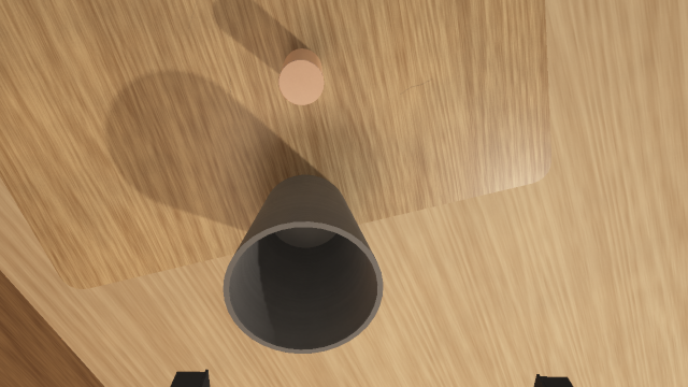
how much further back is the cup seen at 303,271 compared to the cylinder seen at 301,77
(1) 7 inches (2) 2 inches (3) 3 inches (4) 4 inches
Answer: 3
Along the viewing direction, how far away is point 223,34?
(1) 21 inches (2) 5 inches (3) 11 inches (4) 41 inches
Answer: 3
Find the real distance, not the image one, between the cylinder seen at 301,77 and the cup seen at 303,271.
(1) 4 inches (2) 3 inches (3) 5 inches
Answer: 3
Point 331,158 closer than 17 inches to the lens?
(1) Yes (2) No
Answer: 1
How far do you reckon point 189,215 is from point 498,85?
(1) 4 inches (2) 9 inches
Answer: 2
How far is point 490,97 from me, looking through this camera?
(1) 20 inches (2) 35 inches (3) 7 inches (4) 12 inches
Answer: 4
